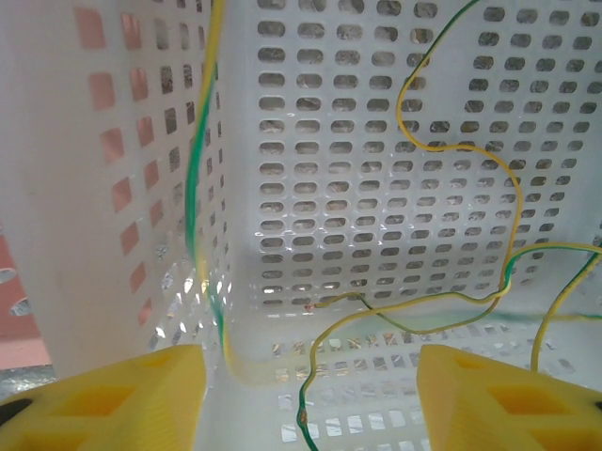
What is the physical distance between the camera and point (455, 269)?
8.45 inches

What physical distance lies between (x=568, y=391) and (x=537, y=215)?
6.60 inches

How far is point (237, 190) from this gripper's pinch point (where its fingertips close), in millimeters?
97

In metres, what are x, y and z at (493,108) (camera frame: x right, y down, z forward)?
(0.089, -0.056, 0.174)

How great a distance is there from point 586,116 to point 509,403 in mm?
177

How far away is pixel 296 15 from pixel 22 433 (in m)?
0.15

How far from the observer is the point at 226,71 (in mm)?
141

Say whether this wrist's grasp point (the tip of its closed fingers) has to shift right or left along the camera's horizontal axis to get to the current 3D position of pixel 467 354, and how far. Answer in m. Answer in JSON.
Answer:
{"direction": "right", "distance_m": 0.035}

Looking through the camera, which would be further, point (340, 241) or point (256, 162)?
point (340, 241)

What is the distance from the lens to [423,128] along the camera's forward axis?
0.17m

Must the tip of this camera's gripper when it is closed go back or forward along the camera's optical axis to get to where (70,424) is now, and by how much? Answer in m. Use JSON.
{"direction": "back", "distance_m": 0.034}

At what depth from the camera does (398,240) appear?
198mm

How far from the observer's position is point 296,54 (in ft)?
0.49

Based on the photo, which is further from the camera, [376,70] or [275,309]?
[275,309]

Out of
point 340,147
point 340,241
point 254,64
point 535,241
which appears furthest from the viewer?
point 535,241

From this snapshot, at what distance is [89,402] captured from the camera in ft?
0.23

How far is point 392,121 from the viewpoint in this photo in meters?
0.17

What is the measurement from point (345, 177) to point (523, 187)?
3.93 inches

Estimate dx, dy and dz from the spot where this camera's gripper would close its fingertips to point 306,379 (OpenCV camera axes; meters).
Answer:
(-0.001, 0.043, 0.093)

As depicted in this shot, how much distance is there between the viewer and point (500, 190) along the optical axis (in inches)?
7.68

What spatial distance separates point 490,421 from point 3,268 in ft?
0.48

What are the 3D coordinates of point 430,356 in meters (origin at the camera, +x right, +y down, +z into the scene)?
(0.029, 0.030, 0.085)

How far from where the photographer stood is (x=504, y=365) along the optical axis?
76 millimetres

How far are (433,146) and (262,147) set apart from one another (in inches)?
3.19

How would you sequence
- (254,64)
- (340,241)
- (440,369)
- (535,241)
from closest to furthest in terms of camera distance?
(440,369) → (254,64) → (340,241) → (535,241)

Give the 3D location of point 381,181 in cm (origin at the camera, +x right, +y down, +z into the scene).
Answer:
(3.7, -2.2, 18.1)

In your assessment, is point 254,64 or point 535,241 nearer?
point 254,64
